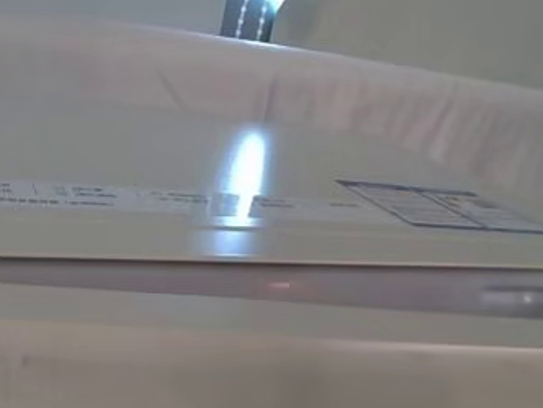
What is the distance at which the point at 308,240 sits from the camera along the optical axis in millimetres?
240

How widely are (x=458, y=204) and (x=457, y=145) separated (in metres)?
0.342

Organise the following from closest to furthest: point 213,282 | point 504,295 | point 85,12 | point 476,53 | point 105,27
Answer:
1. point 213,282
2. point 504,295
3. point 105,27
4. point 85,12
5. point 476,53

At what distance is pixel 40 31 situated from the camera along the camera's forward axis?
1.444 ft

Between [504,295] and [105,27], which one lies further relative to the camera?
[105,27]

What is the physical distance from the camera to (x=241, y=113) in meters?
0.539

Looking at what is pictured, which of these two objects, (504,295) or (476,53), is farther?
(476,53)

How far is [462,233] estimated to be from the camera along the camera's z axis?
293 millimetres

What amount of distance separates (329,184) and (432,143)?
0.354 m

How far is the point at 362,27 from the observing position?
829 mm

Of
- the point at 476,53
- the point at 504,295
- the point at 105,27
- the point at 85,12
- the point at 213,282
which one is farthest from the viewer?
the point at 476,53

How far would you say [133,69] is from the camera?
1.580 ft

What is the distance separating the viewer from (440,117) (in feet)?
2.152

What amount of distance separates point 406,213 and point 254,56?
10.50 inches

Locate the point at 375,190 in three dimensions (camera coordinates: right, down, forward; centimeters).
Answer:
(5.2, -0.6, 34.5)

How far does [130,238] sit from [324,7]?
2.141 ft

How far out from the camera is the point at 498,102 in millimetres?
693

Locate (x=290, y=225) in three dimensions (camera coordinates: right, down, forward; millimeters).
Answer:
(7, 8, 253)

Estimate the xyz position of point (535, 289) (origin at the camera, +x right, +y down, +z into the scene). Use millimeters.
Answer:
(105, 35, 272)

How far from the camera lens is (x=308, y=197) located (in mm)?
300

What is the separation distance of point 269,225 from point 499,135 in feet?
1.712

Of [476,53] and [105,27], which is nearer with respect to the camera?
[105,27]

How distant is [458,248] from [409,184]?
0.362 ft
